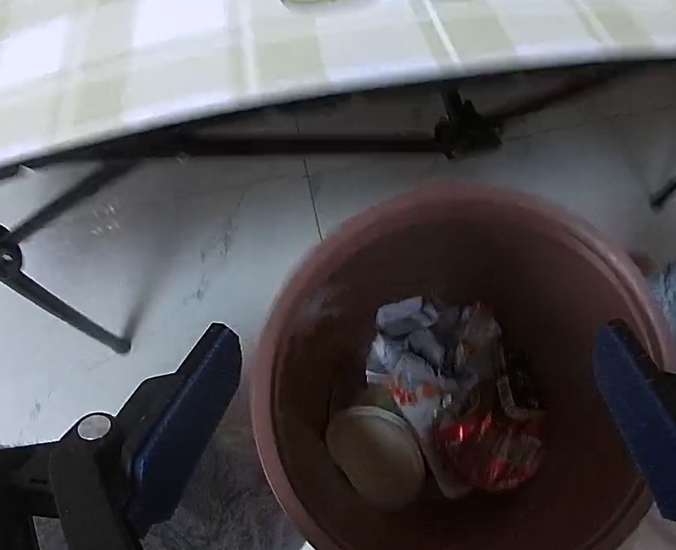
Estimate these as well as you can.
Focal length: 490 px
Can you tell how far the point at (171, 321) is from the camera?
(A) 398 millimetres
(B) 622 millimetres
(B)
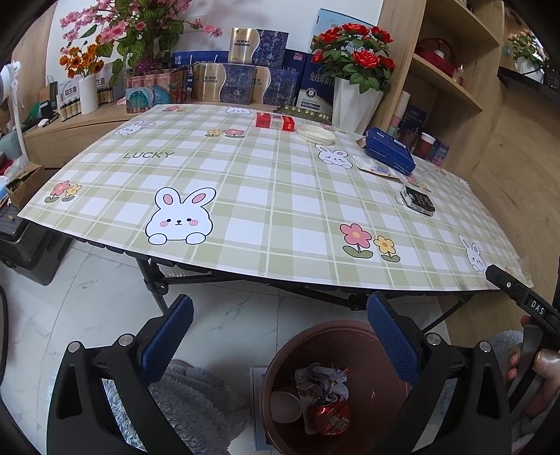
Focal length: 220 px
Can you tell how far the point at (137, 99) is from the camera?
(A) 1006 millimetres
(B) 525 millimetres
(B)
